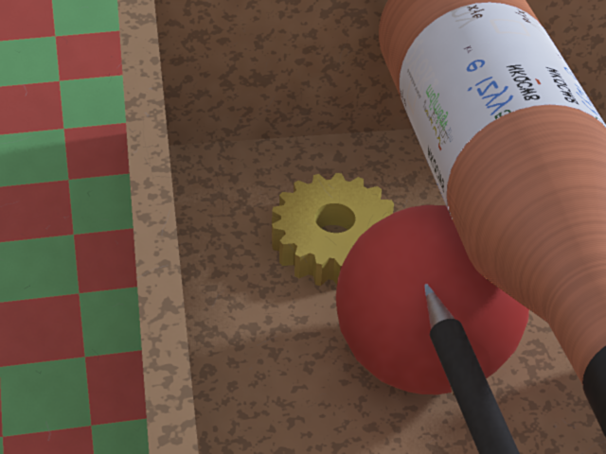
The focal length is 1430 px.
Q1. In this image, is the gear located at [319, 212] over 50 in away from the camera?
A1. no

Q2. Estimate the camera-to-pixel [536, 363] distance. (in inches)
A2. 21.7 in

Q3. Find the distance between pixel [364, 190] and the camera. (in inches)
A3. 23.3 in

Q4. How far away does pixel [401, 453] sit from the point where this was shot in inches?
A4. 20.5 in

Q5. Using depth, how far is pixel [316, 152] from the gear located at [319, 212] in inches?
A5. 1.9 in

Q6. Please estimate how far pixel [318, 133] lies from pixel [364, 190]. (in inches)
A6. 2.0 in

